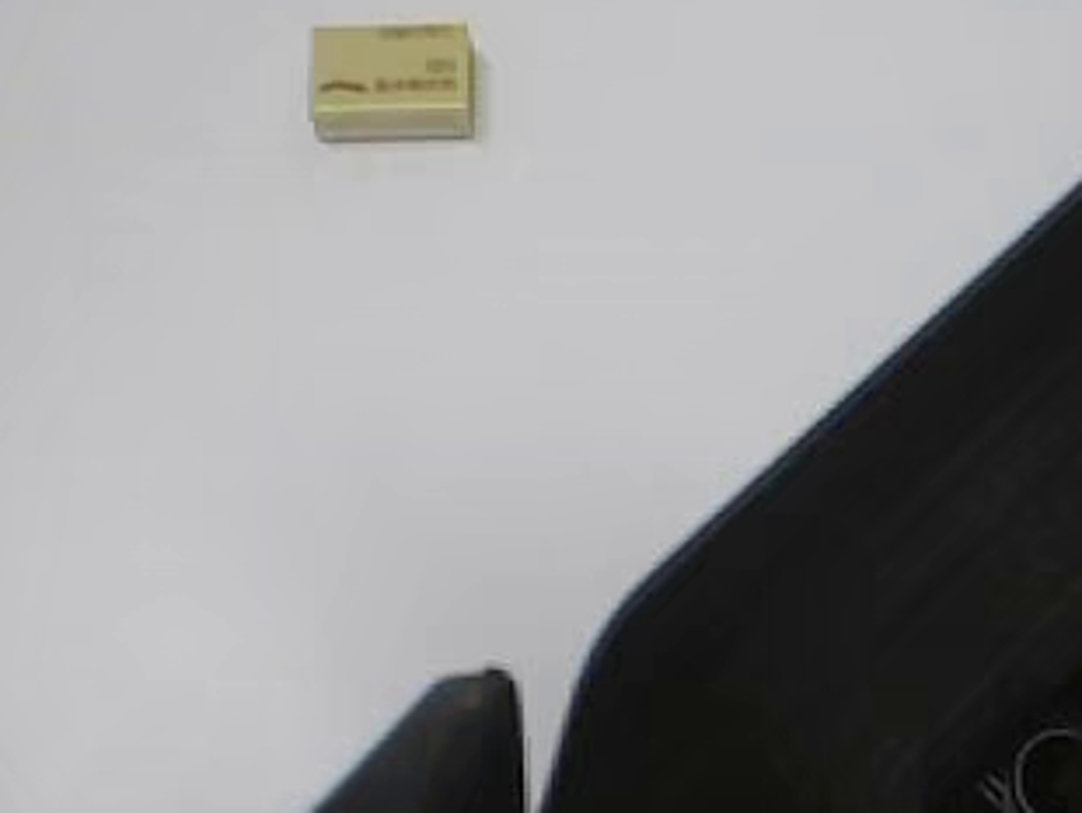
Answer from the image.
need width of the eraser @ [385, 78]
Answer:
~3.2 cm
